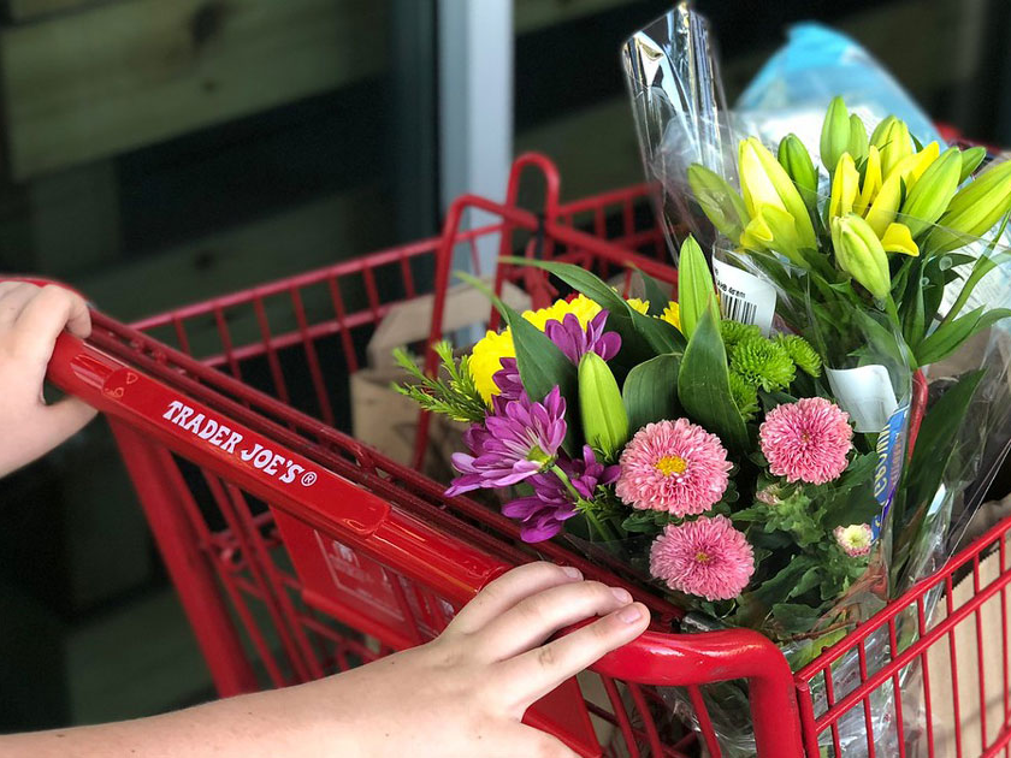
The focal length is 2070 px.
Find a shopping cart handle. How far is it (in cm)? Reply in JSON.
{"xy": [213, 438], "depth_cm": 125.6}
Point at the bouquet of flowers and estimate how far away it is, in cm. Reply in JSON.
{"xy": [672, 449], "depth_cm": 110.5}
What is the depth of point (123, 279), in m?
1.898
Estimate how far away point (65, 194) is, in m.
1.820
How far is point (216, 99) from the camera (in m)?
1.889
